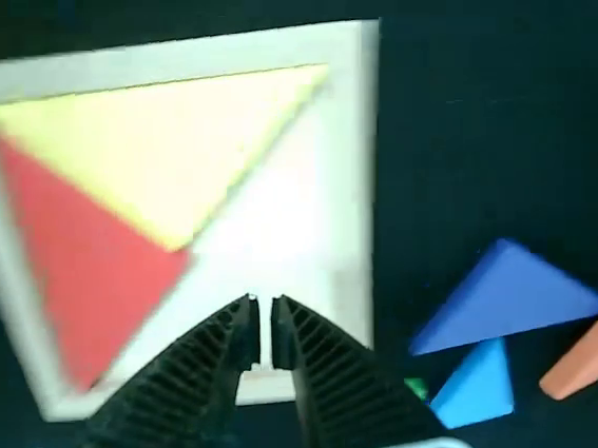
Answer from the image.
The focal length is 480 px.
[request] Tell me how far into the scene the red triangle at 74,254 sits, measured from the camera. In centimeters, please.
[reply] roughly 15.8 centimeters
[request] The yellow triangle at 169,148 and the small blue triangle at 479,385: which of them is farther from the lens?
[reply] the small blue triangle
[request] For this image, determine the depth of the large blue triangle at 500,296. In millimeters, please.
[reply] roughly 161 millimeters
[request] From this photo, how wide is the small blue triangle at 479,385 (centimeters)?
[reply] roughly 2.7 centimeters
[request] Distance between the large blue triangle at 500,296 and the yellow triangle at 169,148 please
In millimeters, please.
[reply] roughly 117 millimeters
